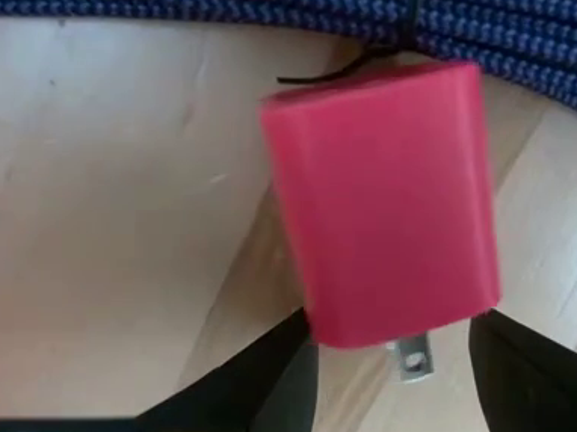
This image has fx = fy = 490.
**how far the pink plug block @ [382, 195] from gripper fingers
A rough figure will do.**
Around 5 cm, I'd say.

